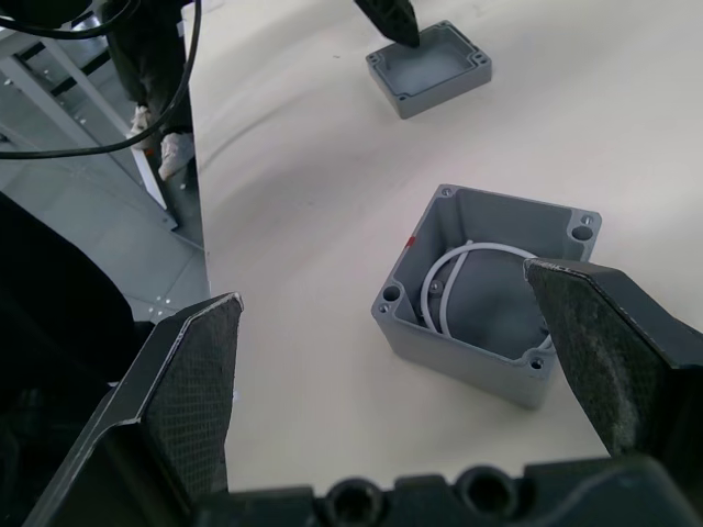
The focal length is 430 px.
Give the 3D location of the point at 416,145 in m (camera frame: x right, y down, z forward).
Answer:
(0.043, -0.078, 0.286)

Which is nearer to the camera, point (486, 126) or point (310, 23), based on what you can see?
point (486, 126)

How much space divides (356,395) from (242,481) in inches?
2.48

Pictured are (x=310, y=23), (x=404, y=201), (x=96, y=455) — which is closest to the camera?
(x=96, y=455)

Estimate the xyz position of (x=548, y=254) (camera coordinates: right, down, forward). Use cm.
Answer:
(9.0, -0.3, 19.5)

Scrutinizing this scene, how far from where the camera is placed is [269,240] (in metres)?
0.27

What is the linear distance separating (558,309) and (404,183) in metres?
0.19

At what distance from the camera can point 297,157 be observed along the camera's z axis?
1.023 ft

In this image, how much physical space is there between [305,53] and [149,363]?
0.39 metres

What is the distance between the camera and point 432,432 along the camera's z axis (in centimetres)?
17.9

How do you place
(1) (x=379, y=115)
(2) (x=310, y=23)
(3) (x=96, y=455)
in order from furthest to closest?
(2) (x=310, y=23) → (1) (x=379, y=115) → (3) (x=96, y=455)

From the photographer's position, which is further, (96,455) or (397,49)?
(397,49)

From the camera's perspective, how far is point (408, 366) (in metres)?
0.20

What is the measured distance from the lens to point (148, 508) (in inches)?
2.45

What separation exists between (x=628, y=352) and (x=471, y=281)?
0.477ft

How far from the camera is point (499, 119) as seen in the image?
0.28 m

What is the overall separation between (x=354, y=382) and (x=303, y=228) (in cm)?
10.8

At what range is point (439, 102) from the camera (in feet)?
1.00

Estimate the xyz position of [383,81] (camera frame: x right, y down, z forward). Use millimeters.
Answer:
(23, -133, 316)

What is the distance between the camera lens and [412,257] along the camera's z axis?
0.19 metres

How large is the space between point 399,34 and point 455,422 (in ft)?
0.92

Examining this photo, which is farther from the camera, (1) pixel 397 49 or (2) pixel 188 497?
(1) pixel 397 49

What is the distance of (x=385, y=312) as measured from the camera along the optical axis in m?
0.17
